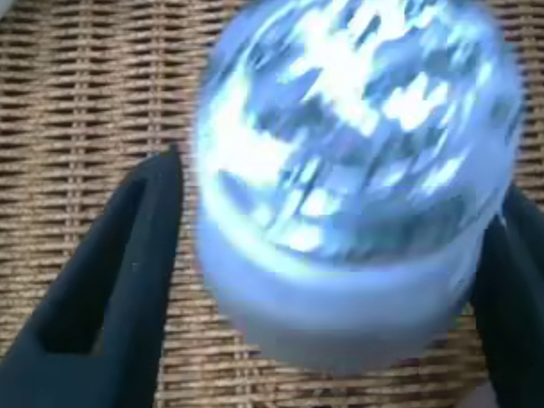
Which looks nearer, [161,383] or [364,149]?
[364,149]

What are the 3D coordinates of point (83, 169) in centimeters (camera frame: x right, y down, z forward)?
(-6.8, -1.2, 20.8)

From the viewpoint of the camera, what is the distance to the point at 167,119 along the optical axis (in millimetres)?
215

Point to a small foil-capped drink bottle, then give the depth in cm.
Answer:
(351, 165), 8.9 cm

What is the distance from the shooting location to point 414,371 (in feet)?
0.629

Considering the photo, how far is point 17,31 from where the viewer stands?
0.224 meters

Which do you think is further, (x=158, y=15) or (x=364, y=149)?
(x=158, y=15)

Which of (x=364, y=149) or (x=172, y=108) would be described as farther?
(x=172, y=108)

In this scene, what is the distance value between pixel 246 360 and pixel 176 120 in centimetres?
9.0

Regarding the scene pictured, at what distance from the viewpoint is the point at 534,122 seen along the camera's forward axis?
222mm

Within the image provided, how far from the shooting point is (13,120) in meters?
0.214

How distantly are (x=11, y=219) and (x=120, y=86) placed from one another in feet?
0.203

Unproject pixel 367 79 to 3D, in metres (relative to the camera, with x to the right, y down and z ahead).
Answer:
(0.015, -0.020, 0.092)

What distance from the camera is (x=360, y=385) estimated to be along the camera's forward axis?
190mm

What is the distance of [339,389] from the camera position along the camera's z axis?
189mm

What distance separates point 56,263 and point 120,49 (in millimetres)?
85

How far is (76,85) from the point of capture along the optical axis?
0.712ft

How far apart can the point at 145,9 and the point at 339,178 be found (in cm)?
16.8
